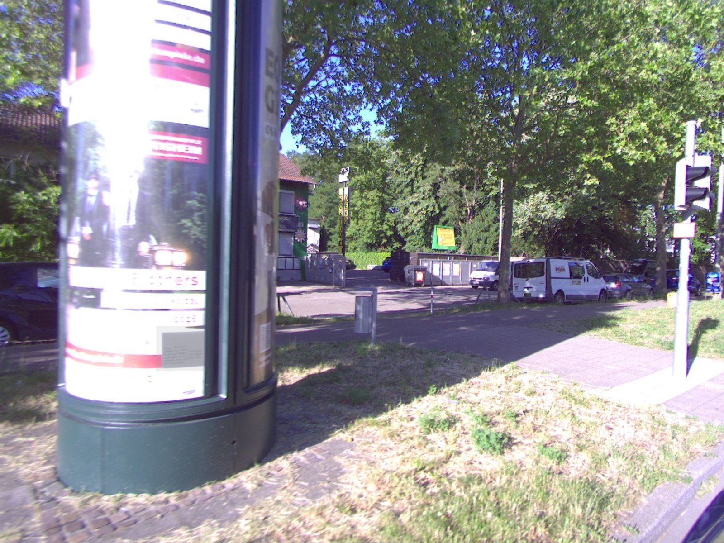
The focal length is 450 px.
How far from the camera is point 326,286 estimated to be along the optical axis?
89.8 ft

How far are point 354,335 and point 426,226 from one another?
40.4 metres

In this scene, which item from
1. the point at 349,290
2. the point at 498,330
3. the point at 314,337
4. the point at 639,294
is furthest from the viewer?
the point at 349,290

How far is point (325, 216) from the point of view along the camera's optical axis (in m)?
65.7

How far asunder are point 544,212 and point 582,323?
26972 millimetres

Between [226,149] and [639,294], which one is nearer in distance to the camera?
[226,149]

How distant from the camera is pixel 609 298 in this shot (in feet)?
63.6

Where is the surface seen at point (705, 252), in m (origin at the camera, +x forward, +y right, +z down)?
(59.79, 46.85, -2.44)

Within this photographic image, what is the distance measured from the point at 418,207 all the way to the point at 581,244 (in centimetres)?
1821

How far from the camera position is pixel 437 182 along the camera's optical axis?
48.3 meters

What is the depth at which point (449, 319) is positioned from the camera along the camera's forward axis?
11.5 metres

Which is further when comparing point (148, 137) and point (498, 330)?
point (498, 330)

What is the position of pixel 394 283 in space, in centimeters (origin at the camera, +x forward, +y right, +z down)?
(3124, 229, 82)

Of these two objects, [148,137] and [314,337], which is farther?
[314,337]

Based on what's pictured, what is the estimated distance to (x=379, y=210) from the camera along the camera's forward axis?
166 feet

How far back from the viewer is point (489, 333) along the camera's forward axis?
910 centimetres

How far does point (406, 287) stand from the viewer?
28.6m

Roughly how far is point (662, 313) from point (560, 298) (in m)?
4.36

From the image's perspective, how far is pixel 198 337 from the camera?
27.5 ft

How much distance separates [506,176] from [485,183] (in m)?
32.9

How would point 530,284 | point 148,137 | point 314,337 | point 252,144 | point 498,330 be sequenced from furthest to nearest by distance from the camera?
point 530,284, point 498,330, point 314,337, point 252,144, point 148,137

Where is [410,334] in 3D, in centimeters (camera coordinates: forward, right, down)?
(890, 97, 120)

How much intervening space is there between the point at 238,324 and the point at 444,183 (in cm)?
3257
